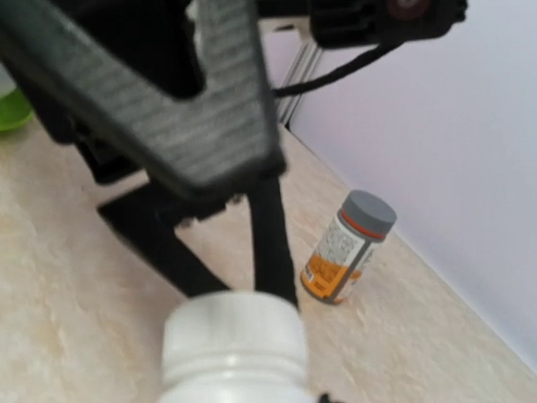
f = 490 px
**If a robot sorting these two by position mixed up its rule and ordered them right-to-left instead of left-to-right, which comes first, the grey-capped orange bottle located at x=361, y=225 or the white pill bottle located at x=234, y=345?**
the grey-capped orange bottle

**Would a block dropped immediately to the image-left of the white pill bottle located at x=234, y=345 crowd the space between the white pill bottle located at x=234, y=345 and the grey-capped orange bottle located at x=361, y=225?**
no

